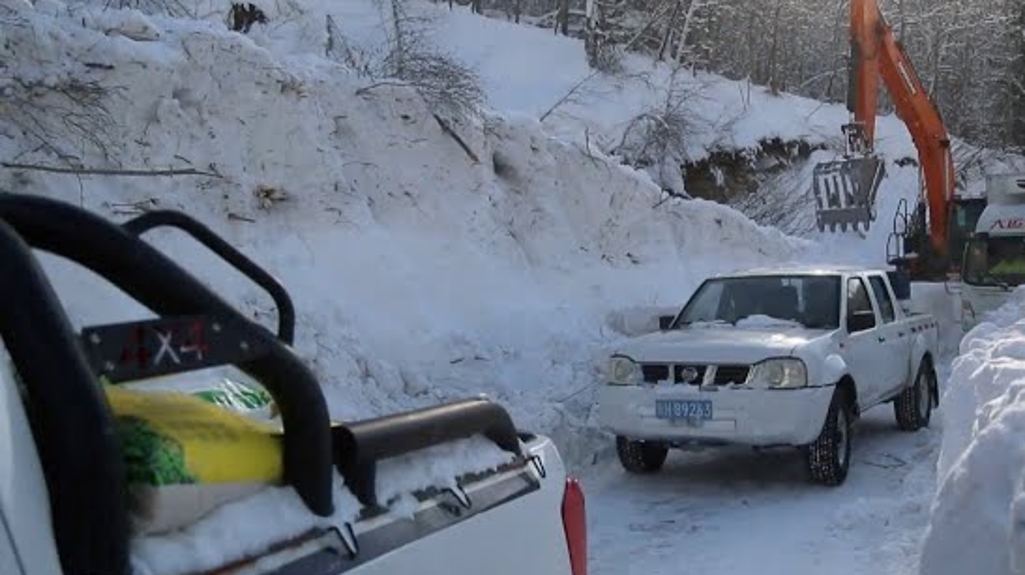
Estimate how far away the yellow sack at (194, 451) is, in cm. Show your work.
Opposite edges: (123, 455), (282, 455)
True size: about 31.4 cm
Size in the image = 282 - 123 = 159 px
Focal length: about 1030 px
Distance = focal length * true size / size in the image = 1030 * 31.4 / 159 = 203.4 cm
